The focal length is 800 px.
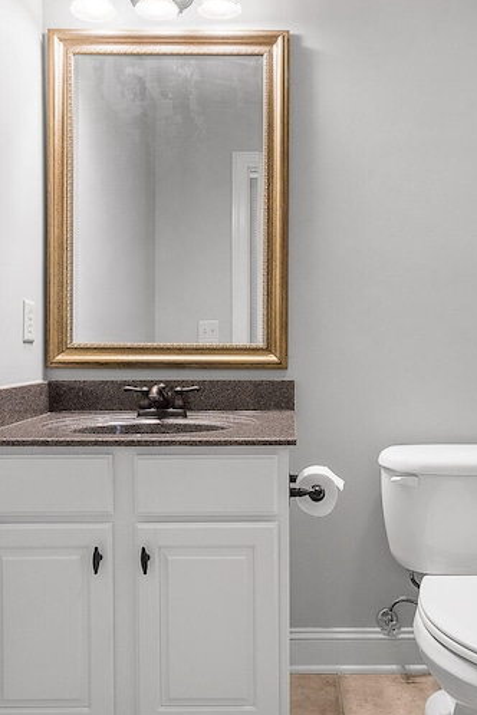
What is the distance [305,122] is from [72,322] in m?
0.92

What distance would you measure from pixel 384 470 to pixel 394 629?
54cm

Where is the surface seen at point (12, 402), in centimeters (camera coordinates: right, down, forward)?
(-59, 12, 214)

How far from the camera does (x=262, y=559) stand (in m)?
1.84

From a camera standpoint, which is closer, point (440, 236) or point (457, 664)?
point (457, 664)

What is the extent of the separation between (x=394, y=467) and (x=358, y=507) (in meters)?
0.30

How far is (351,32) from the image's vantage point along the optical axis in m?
2.37

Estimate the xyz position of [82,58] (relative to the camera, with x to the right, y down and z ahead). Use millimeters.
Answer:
(-465, -899, 2406)

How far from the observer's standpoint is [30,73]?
2319 mm

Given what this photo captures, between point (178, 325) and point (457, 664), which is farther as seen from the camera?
point (178, 325)

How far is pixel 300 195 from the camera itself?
94.5 inches

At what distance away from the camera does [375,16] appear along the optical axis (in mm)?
2363

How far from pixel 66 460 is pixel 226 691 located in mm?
641

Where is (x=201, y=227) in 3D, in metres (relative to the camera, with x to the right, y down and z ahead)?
(-0.11, -0.39, 2.39)

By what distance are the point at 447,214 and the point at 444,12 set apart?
61 centimetres

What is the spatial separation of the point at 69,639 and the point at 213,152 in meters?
1.39

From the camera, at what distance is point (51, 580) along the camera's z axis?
1876 millimetres

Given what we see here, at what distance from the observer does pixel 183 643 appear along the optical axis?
1861mm

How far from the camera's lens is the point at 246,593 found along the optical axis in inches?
72.6

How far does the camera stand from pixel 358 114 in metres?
2.38
